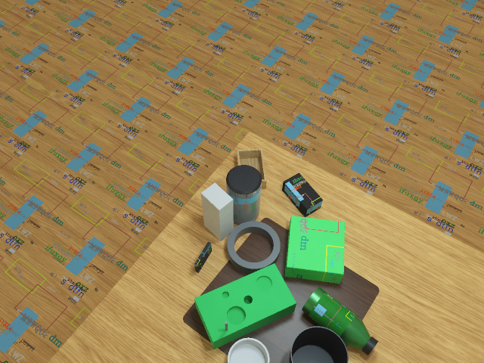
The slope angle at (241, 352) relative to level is 0°.
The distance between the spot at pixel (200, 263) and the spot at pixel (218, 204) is 4.8 inches.
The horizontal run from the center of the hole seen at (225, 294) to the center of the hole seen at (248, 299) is 1.6 inches.
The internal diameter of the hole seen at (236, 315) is 1.3 inches.
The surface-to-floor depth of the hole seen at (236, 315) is 0.4 inches.
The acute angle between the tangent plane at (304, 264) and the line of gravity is 90°.
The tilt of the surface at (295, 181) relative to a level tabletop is 0°.
